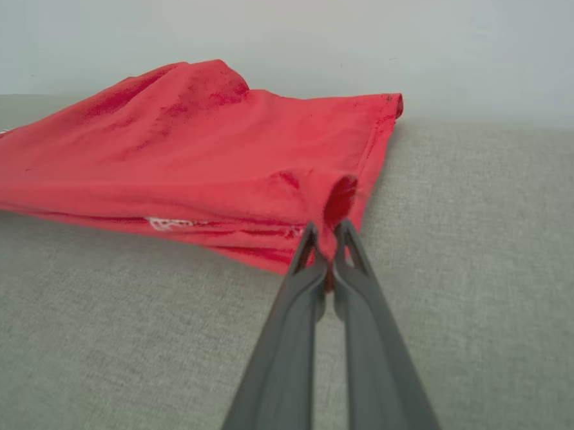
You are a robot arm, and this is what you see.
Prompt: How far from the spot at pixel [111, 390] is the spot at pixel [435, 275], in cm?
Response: Around 18.8 centimetres

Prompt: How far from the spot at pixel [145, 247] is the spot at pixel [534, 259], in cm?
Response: Around 25.4 centimetres

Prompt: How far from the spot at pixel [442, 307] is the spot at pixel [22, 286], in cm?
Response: Around 27.1 centimetres

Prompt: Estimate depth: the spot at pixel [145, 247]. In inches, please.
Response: Around 9.1 inches

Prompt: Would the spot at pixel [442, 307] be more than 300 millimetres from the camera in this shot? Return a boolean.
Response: False

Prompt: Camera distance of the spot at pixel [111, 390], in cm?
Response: Around 17.5 centimetres

